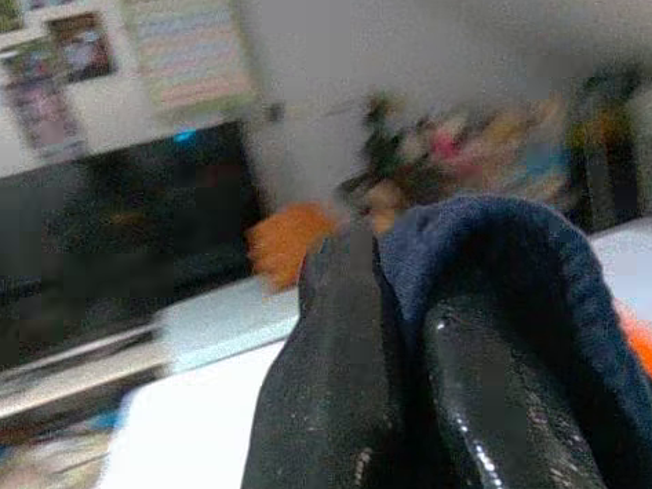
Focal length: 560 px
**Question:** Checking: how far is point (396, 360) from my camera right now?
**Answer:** Approximately 6.4 cm.

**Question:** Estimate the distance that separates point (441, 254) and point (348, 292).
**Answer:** Approximately 1.3 cm.

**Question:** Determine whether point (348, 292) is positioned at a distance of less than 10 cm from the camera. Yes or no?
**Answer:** Yes.

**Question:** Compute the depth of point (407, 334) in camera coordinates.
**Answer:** Approximately 6.9 cm.

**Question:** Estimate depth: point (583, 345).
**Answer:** Approximately 7.3 cm.

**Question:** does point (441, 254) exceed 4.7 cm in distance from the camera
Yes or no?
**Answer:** Yes.

